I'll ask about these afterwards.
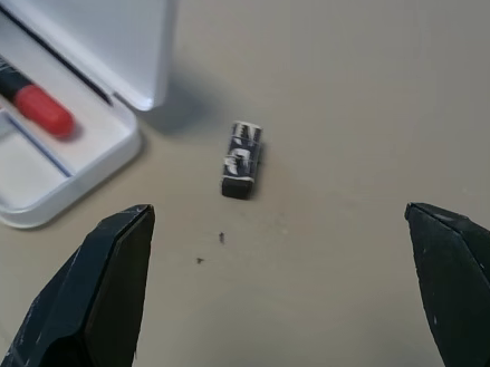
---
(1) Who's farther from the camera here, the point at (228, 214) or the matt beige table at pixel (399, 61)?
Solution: matt beige table at pixel (399, 61)
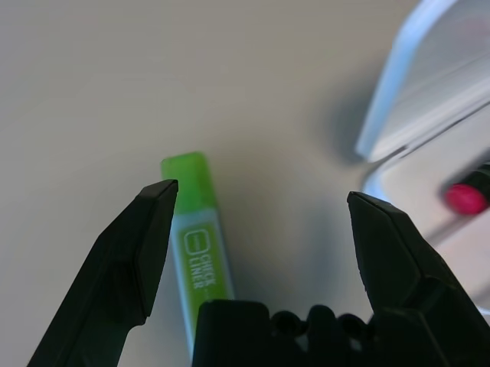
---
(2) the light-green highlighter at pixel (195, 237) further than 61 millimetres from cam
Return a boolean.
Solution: True
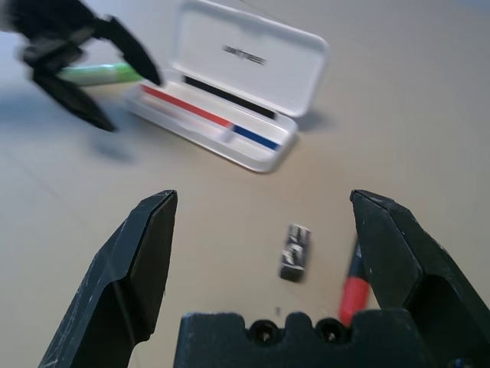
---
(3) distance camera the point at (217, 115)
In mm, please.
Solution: 342
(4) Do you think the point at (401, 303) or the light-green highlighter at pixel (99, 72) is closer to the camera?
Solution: point at (401, 303)
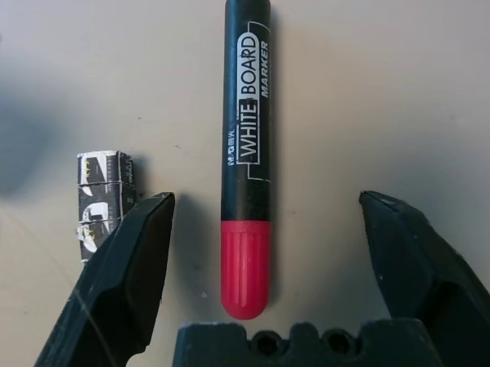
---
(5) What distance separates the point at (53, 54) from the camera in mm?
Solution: 139
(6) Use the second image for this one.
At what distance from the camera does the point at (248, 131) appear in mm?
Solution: 184
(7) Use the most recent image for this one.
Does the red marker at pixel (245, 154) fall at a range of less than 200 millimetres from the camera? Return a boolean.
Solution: True
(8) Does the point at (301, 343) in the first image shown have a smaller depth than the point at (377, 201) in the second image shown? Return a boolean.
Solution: False
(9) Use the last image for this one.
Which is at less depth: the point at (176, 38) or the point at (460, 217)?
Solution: point at (460, 217)
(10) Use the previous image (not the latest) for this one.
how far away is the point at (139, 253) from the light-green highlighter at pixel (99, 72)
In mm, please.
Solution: 374
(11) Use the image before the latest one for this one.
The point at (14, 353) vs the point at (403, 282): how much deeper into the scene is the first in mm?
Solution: 87
